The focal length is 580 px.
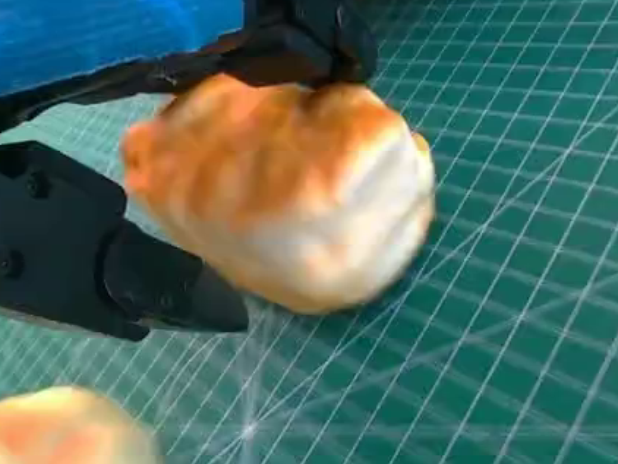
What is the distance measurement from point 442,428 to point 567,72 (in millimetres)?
111

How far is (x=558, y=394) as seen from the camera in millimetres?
130

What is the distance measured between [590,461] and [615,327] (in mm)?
29

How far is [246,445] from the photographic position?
159 millimetres

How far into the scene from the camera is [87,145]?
31.2 cm

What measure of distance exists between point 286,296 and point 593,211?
0.079 m

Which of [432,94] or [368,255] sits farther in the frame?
[432,94]

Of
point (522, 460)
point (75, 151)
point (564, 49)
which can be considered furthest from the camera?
point (75, 151)

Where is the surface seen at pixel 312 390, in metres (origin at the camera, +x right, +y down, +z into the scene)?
(0.001, 0.043, 0.159)

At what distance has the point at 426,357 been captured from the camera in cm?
14.9

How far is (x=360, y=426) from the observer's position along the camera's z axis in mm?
147

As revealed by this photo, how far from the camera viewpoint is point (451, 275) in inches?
6.21

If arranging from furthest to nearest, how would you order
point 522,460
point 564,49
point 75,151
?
point 75,151 → point 564,49 → point 522,460

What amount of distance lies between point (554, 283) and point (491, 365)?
0.99 inches

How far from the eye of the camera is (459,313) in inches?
5.94

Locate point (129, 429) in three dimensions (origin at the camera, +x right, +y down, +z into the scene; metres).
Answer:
(-0.049, 0.054, 0.157)

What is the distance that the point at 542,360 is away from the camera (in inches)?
5.32

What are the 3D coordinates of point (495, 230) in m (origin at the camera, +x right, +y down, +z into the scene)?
(0.050, -0.001, 0.159)

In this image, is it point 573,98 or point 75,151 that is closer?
point 573,98

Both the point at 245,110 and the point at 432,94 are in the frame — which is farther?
the point at 432,94

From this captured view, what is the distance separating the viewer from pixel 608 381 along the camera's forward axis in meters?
0.127

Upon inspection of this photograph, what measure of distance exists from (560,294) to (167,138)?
0.102 meters

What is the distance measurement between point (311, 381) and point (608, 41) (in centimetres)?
13.3
